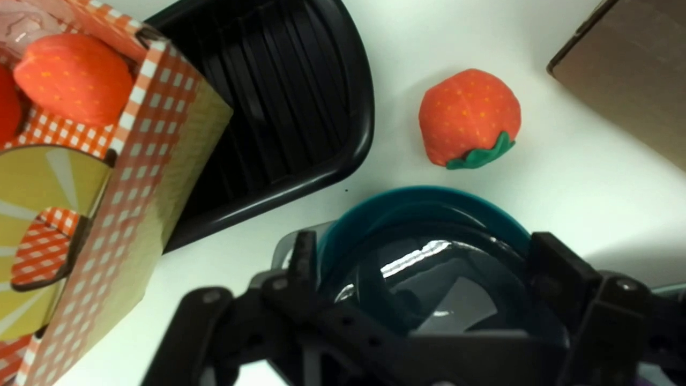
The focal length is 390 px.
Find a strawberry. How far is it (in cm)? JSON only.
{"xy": [469, 120], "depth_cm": 20.4}
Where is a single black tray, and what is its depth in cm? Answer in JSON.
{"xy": [278, 90], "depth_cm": 27.4}
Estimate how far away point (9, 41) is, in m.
0.261
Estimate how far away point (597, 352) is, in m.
0.081
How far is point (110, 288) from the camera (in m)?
0.199
